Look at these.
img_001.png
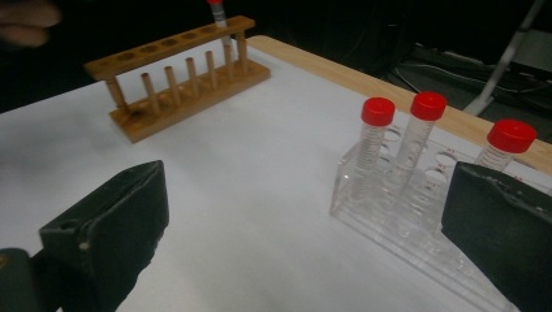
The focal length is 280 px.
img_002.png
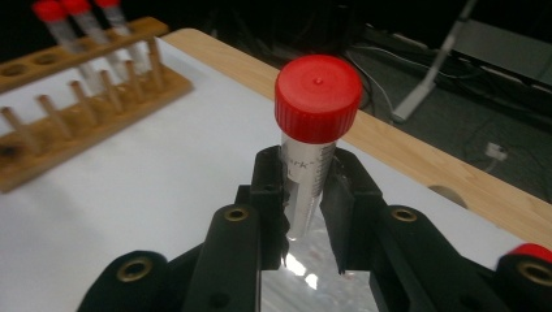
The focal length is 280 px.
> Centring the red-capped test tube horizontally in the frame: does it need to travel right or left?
right
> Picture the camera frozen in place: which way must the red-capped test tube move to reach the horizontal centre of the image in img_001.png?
left
